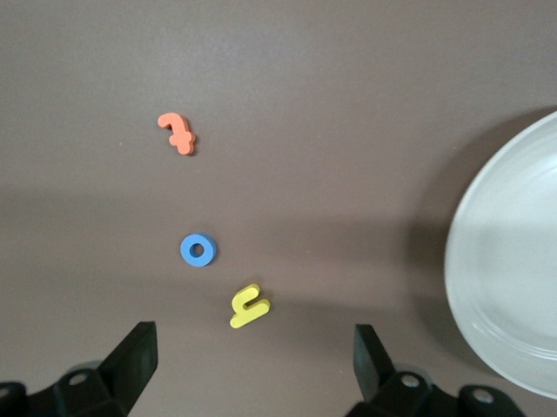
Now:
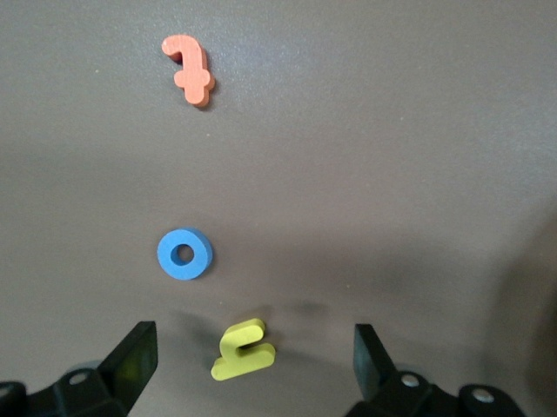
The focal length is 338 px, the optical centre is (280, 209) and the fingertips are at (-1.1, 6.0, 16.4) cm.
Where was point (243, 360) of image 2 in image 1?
[248, 312]
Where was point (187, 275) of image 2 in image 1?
[202, 263]
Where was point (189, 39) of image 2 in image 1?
[174, 115]
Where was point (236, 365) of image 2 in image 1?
[245, 316]
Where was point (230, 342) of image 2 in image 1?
[238, 301]
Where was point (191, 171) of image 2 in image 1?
[192, 196]
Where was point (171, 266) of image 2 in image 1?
[191, 258]
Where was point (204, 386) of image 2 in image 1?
[226, 333]
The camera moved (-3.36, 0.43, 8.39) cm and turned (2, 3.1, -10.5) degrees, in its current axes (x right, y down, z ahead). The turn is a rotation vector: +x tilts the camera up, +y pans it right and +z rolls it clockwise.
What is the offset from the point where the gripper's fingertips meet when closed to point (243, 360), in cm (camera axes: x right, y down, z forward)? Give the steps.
Same point in image 1: (248, 312)
Lens distortion: small
Without the rotation = (248, 312) rotated by (-2, -3.1, 10.5) degrees = (209, 316)
Parallax in y = 316 - 360 = -44 px
Pixels from centre = 316 - 209 = 107 px
Depth = (focal length * move down - pixels from centre * move ahead) / parallax = (338 * 0.43 - 107 * 8.39) / (-44) = (145.34 - 897.73) / (-44) = -752.39 / (-44) = 17.1 cm
Right of the camera = (x - centre x) * depth / focal length = (243 - 280) * 17.1 / 338 = -1.9 cm
Down from the camera = (y - centre y) * depth / focal length = (360 - 209) * 17.1 / 338 = 7.6 cm
From the fingertips = (right, down, depth) - fingertips = (-1.9, 7.6, 17.1) - (-1.1, 6.0, 16.4) = (-0.8, 1.6, 0.7) cm
Would closing now pinch that exact spot? maybe
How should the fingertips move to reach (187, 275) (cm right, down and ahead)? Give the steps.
Same point in image 1: (202, 263)
Lens distortion: small
Without the rotation = (202, 263) rotated by (-2, -3.1, 10.5) degrees = (172, 259)
Parallax in y = 259 - 275 = -16 px
Pixels from centre = 259 - 209 = 50 px
Depth = (focal length * move down - pixels from centre * move ahead) / parallax = (338 * 0.43 - 50 * 8.39) / (-16) = (145.34 - 419.5) / (-16) = -274.16 / (-16) = 17.1 cm
Right of the camera = (x - centre x) * depth / focal length = (187 - 280) * 17.1 / 338 = -4.7 cm
Down from the camera = (y - centre y) * depth / focal length = (275 - 209) * 17.1 / 338 = 3.3 cm
From the fingertips = (right, down, depth) - fingertips = (-4.7, 3.3, 17.1) - (-1.1, 6.0, 16.4) = (-3.6, -2.7, 0.7) cm
Would closing now pinch that exact spot? no
